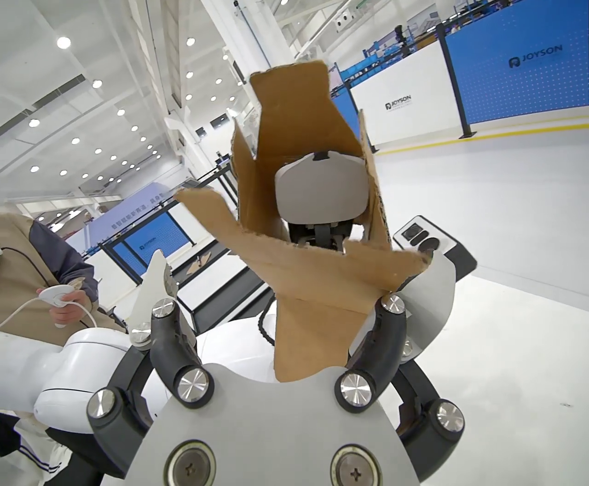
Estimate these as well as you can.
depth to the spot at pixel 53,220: 5.08 m.
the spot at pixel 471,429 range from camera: 0.26 m.
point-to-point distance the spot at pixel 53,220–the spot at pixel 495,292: 7.42 m.
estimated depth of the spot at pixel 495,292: 0.37 m.
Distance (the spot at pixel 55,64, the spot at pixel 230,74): 3.49 m.
